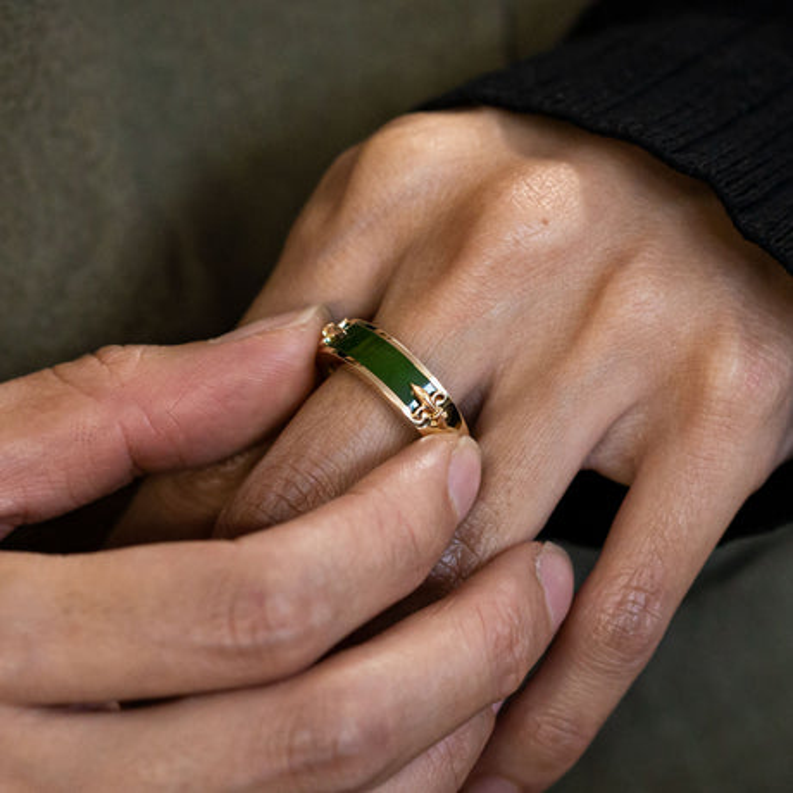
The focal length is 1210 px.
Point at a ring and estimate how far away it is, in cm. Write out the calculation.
Pixel: (392, 374)
Endpoints: (326, 324), (468, 433)
Size in the image = √((468 − 326)² + (433 − 324)²) = 179 px
Actual size ≈ 2.1 cm
Depth = focal length × actual size ÷ size in the image = 1210 × 2.1 ÷ 179 = 14.2 cm
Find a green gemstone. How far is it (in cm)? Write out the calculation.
Pixel: (383, 361)
Endpoints: (345, 331), (431, 392)
Size in the image = √((431 − 345)² + (392 − 331)²) = 105 px
Actual size ≈ 1.2 cm
Depth = focal length × actual size ÷ size in the image = 1210 × 1.2 ÷ 105 = 13.8 cm
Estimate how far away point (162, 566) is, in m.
0.123
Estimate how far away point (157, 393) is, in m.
0.148
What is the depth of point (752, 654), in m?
0.175
